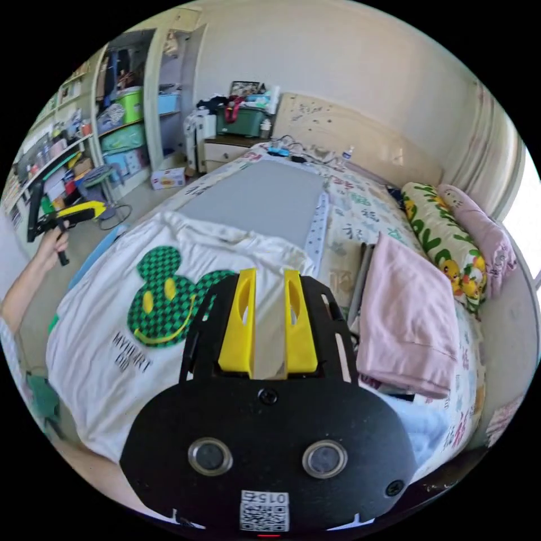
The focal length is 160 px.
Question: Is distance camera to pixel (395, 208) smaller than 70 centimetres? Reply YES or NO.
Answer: NO

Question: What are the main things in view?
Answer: A bed, a white printed shirt, folded pink clothing, pillows, shelves and grippers

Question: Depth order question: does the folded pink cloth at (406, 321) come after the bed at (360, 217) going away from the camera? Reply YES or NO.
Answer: NO

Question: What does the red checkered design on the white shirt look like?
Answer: The design is green and black, not red; it looks like a smiling cartoon mouse head

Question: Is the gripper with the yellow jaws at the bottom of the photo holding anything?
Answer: No, nothing seems to be between its jaws

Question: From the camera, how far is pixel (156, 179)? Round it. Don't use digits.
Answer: one hundred sixty-two centimetres

